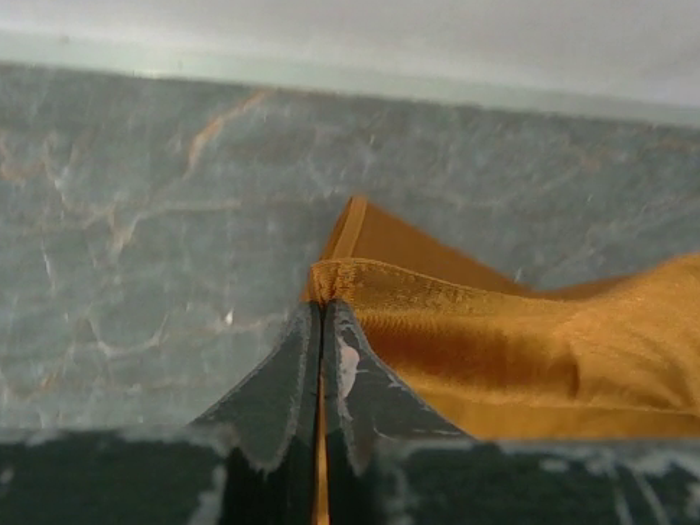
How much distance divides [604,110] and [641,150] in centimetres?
3.8

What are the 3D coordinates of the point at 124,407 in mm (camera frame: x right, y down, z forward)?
(-112, 72, 308)

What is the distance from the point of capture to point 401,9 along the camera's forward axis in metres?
0.368

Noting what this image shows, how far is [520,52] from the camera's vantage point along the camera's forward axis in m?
0.407

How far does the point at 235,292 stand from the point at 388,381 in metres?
0.251

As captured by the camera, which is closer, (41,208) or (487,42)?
(41,208)

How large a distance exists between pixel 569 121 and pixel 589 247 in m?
0.092

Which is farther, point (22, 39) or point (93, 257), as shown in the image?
point (22, 39)

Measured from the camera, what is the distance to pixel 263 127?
0.377 m

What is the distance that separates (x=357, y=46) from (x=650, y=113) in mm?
215

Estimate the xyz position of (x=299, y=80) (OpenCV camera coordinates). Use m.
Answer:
(-0.033, -0.117, 0.394)

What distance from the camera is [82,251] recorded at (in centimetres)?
33.0

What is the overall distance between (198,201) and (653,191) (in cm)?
29.5

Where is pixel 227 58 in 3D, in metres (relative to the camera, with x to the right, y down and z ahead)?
(-0.078, -0.129, 0.388)

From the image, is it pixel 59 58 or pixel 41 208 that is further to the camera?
pixel 59 58

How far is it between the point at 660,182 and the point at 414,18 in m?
0.199

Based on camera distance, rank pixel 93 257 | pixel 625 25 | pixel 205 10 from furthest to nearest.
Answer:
1. pixel 625 25
2. pixel 205 10
3. pixel 93 257

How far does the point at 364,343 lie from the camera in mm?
115

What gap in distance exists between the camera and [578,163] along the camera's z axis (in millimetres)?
413

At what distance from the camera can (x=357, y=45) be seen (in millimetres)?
393

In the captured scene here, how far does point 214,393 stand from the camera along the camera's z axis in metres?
0.319

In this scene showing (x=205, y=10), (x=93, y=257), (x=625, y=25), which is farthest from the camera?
(x=625, y=25)

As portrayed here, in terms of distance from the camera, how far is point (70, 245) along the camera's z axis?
12.99 inches
